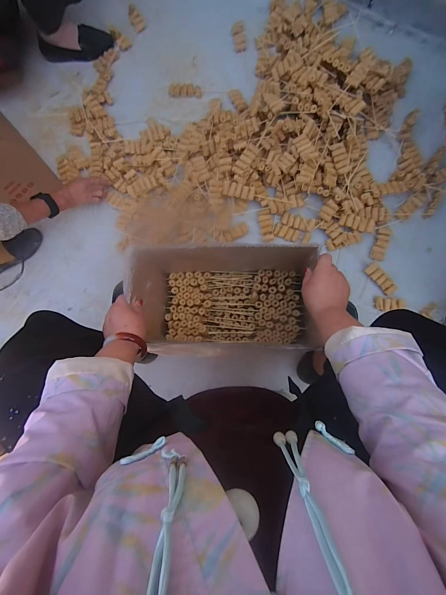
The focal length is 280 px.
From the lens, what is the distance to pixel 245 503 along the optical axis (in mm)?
209

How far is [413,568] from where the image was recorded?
162mm

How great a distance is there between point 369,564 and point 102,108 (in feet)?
3.923

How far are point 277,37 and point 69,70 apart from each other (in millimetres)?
690

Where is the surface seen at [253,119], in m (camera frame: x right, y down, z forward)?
(0.092, -0.517, 0.801)

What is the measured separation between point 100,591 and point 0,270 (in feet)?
3.332

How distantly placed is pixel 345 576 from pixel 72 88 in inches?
51.99

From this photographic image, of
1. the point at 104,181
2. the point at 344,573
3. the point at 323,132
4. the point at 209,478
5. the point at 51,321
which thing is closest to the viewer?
the point at 344,573

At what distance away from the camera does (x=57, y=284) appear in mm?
910

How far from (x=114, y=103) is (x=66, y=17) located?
298 millimetres

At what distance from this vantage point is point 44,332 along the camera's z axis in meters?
0.561

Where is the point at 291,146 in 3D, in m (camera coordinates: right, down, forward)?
(0.199, -0.433, 0.788)

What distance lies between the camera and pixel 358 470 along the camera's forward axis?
0.232m

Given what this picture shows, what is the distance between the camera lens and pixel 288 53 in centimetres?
84.3

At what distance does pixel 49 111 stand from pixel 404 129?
1.179 m

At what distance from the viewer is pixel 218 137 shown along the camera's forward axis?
804 mm

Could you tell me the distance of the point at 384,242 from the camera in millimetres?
794

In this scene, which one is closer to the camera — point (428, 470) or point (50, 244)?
point (428, 470)

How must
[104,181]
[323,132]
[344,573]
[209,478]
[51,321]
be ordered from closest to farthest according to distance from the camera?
[344,573]
[209,478]
[51,321]
[323,132]
[104,181]

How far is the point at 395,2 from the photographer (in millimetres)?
823

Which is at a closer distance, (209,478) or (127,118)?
(209,478)

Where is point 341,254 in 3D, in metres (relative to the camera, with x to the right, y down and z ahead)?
(0.353, -0.128, 0.812)
